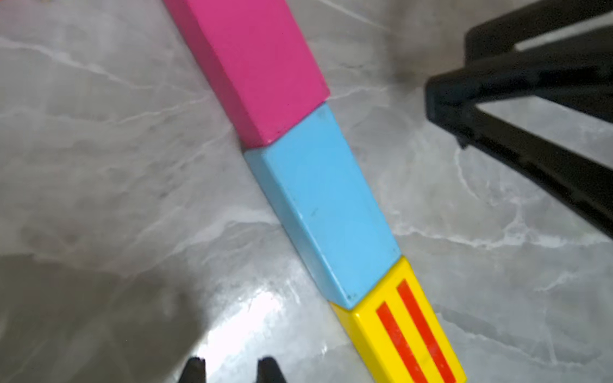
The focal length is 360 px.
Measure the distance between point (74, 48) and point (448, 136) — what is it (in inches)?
5.82

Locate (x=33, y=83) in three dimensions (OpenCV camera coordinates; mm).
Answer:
(-71, -26, 82)

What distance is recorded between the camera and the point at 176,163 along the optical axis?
10.5 cm

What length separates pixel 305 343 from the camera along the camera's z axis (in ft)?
0.441

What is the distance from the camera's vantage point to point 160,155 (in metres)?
0.102

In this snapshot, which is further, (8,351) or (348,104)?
(348,104)

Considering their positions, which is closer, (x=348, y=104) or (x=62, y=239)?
(x=62, y=239)

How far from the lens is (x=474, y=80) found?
0.394 ft

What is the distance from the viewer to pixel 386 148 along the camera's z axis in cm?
15.2

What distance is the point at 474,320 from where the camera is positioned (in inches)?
7.26

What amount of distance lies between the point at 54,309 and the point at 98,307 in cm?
1.1

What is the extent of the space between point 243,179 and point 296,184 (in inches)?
0.71

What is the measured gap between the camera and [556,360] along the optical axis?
221 millimetres

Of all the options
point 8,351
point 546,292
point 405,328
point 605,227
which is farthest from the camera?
point 546,292

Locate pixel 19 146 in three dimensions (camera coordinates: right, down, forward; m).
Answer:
(-0.074, -0.011, 0.081)

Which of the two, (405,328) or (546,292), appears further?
(546,292)

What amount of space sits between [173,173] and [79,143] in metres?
0.028

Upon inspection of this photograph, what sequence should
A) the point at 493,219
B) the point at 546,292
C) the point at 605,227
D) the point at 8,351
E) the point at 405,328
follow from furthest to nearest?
1. the point at 546,292
2. the point at 493,219
3. the point at 405,328
4. the point at 605,227
5. the point at 8,351

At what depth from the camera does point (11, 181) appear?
80 millimetres

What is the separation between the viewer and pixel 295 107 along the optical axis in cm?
11.1

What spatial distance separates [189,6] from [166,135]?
0.113 feet

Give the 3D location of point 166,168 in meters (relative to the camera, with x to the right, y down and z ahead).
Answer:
(-0.042, -0.007, 0.103)

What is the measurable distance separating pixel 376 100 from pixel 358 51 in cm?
1.9
